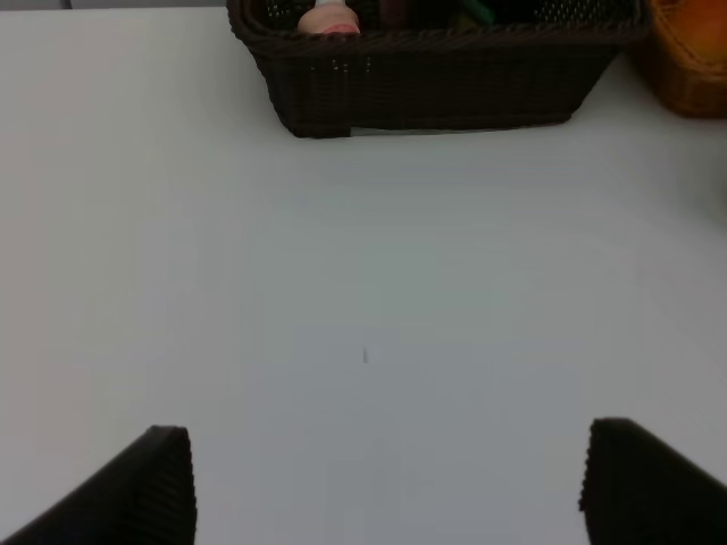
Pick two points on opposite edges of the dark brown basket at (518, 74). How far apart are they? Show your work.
Real span ≈ 25.4 cm
Opposite edges: (259, 68), (604, 68)
Apparent span = 604 − 259 = 345 px
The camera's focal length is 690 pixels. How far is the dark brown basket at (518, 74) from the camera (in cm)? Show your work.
Depth = focal length × real span / apparent span = 690 × 25.4 / 345 = 50.8 cm
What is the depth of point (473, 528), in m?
0.379
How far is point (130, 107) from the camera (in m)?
0.572
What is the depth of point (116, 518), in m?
0.092
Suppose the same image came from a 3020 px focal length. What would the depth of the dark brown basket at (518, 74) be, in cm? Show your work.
Depth = focal length × real span / apparent span = 3020 × 25.4 / 345 = 222.3 cm
